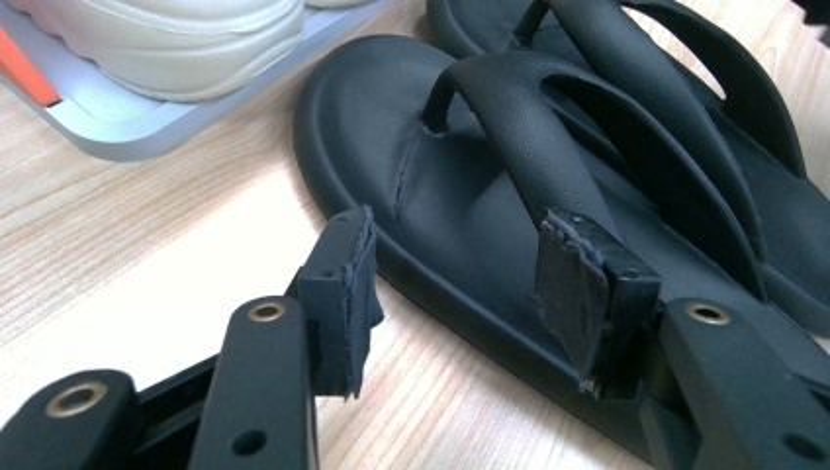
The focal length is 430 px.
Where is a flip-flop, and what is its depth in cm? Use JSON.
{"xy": [462, 179], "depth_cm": 18.6}
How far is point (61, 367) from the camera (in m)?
0.131
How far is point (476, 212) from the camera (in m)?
0.181
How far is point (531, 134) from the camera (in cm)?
14.0
